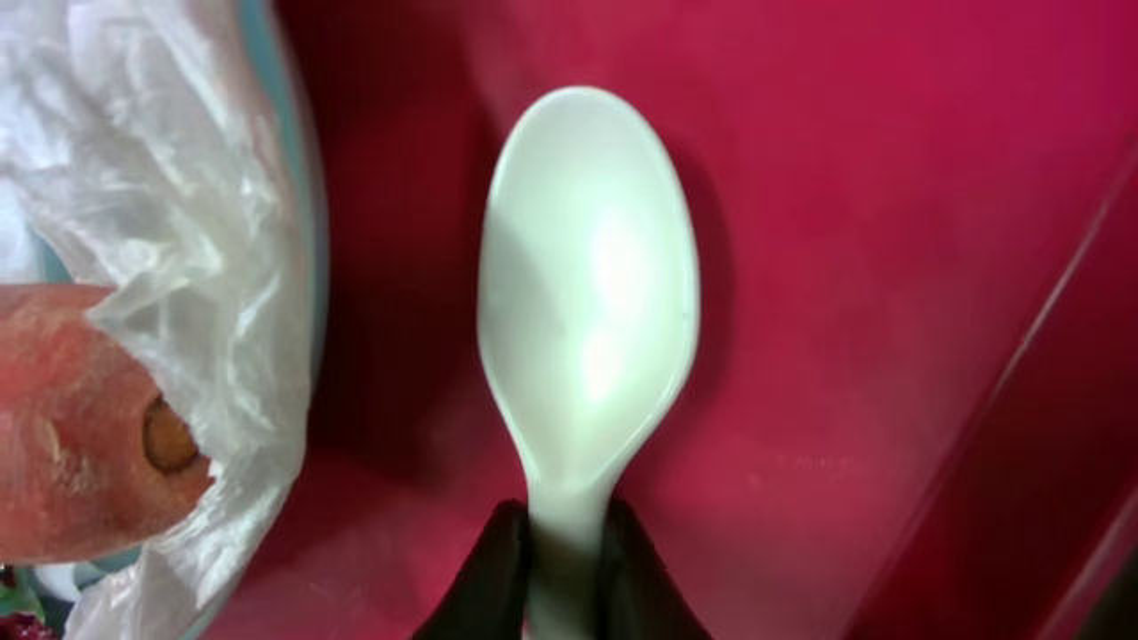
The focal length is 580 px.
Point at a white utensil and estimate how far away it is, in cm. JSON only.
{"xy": [591, 269], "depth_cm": 8.7}
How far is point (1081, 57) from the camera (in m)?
0.078
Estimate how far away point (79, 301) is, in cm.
7.4
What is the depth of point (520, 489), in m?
0.099
